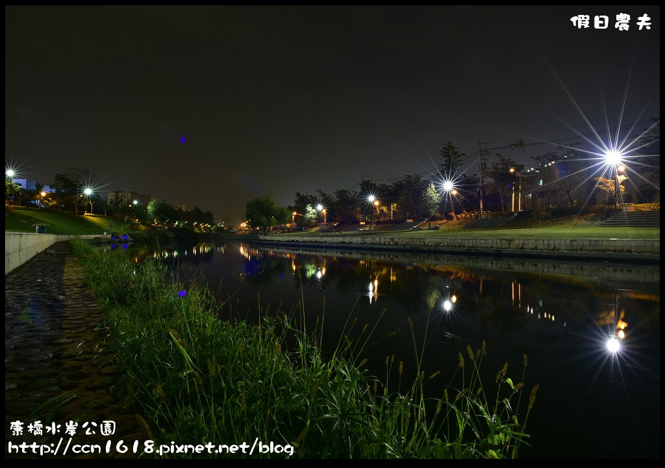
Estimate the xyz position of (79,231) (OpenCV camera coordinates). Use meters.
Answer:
(-42.62, -0.49, 55.91)

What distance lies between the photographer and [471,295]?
12.8m

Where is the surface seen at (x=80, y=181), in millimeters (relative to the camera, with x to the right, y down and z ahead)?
(-59744, -12379, 78562)

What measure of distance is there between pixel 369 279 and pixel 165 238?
6131cm

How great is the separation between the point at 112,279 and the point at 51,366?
21.2 feet

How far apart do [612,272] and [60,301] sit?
23.1 m

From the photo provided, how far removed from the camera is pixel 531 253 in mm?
24844

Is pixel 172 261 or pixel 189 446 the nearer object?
pixel 189 446

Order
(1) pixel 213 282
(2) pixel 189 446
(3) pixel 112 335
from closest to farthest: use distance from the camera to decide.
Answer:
1. (2) pixel 189 446
2. (3) pixel 112 335
3. (1) pixel 213 282

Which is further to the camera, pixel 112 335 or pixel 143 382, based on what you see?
pixel 112 335

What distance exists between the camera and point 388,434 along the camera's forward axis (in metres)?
2.65

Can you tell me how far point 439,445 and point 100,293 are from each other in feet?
27.6

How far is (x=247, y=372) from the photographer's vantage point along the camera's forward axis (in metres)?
3.53

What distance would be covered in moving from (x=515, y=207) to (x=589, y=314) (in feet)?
203

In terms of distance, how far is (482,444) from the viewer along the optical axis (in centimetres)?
275

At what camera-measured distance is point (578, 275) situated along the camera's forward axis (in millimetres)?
17031

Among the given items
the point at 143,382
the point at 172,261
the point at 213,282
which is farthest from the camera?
the point at 172,261

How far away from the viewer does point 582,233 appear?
30.4 metres

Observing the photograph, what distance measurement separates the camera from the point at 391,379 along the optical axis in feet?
18.2

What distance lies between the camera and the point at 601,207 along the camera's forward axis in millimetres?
41938

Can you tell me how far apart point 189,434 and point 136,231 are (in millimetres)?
77997

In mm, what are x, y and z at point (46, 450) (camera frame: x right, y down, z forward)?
(-2115, 1601, 2453)

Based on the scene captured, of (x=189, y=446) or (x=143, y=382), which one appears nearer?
(x=189, y=446)
